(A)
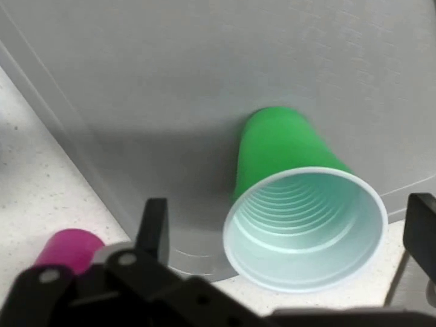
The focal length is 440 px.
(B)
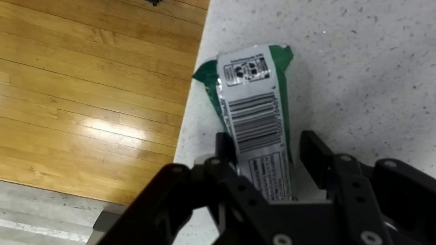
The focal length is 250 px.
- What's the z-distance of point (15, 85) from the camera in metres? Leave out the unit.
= 1.076
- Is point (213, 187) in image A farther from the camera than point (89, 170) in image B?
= No.
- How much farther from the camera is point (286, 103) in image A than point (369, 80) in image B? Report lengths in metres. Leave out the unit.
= 0.190
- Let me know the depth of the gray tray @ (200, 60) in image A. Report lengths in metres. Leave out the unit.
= 0.320
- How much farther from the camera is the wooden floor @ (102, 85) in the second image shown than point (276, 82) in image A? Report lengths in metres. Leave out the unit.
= 0.739
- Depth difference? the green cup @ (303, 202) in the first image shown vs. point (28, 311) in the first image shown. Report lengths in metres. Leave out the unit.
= 0.225
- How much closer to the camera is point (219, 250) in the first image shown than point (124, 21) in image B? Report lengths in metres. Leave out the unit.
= 0.532
